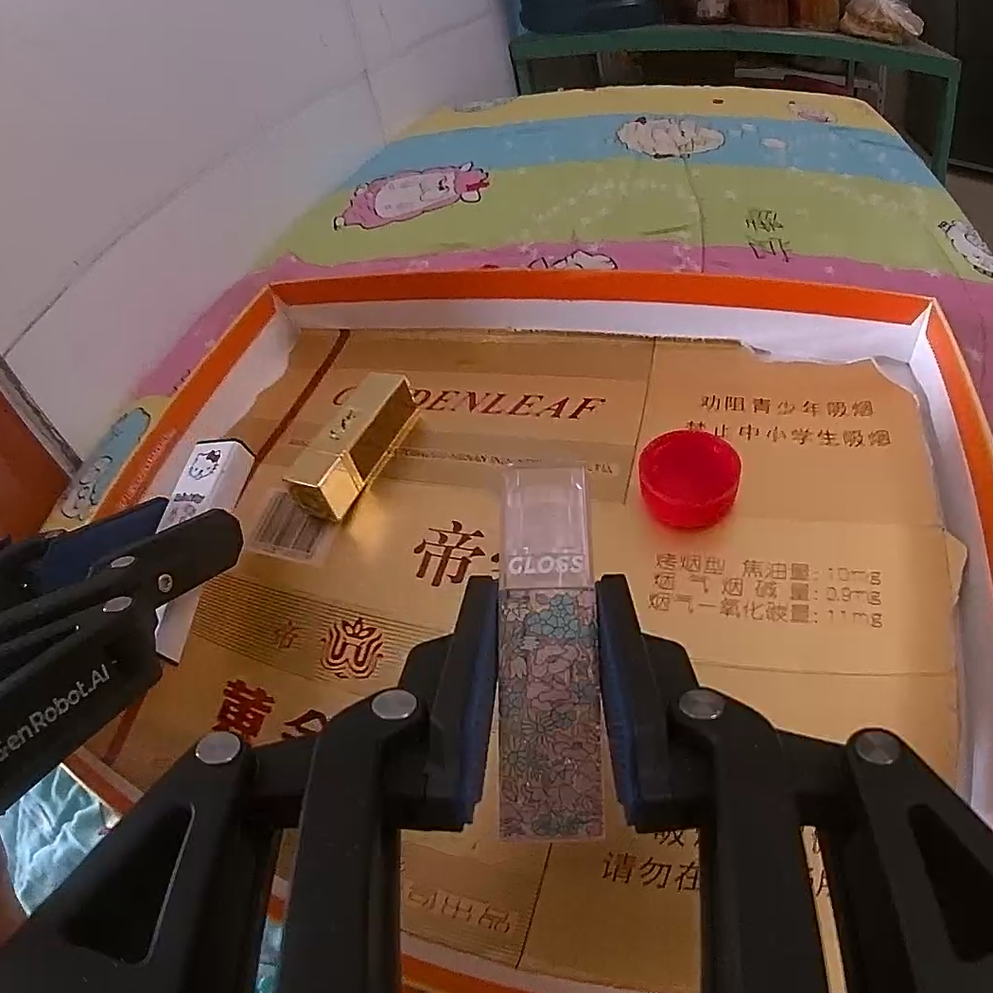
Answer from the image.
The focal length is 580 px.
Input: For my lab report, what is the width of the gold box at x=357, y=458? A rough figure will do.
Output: About 25 millimeters.
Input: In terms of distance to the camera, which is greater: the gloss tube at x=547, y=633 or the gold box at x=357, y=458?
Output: The gold box.
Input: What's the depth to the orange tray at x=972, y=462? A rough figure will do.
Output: About 144 millimeters.
